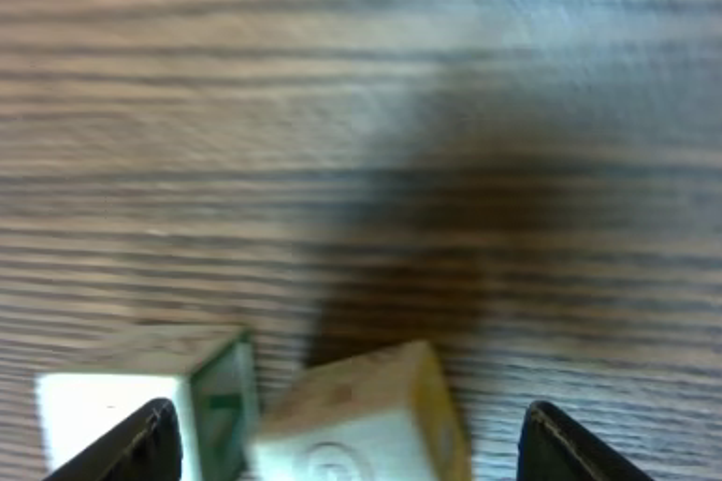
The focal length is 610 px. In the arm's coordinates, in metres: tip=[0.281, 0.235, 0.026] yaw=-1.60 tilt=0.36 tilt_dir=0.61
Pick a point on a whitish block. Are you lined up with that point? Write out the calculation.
Whitish block: at (361, 459)
Where the gripper would land: (349, 425)
Offset right in the picture ≈ 0.002 m
Offset up in the picture ≈ -0.005 m
Picture right, in the arm's axes = (cos(yaw), sin(yaw)) = (cos(-1.60), sin(-1.60)) = (-0.029, -1.000)
Picture up, in the arm's axes = (-sin(yaw), cos(yaw)) = (1.000, -0.029)
Move = offset right × picture right + offset up × picture up = 0.002 × (-0.029, -1.000) + (-0.005) × (1.000, -0.029) = (-0.005, -0.002) m
New position = tip + move = (0.281, 0.235) + (-0.005, -0.002) = (0.276, 0.233) m
Length of the move = √((-0.005)² + (-0.002)²) = 0.005 m
Lined up (within 0.02 m)? 0.005 < 0.02, so yes
